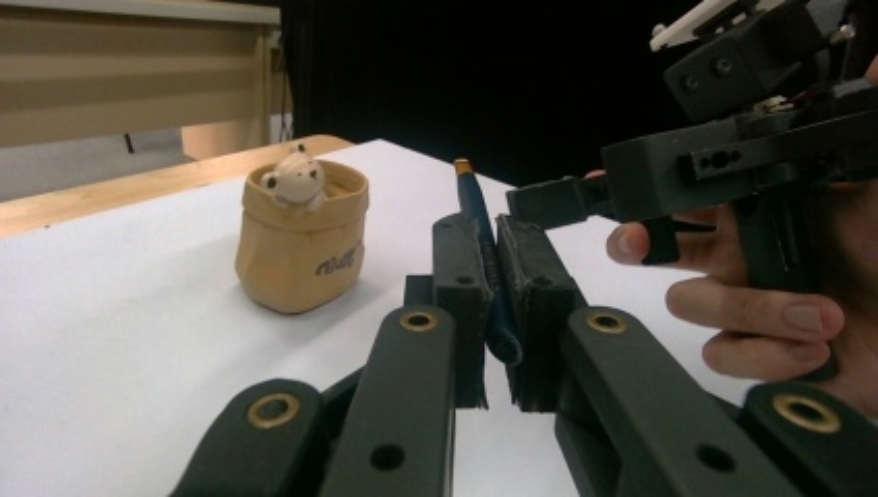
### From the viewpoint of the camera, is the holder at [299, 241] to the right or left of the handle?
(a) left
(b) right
(a) left

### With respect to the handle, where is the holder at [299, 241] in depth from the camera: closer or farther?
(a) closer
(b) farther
(b) farther

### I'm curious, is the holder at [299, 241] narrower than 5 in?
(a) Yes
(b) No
(a) Yes

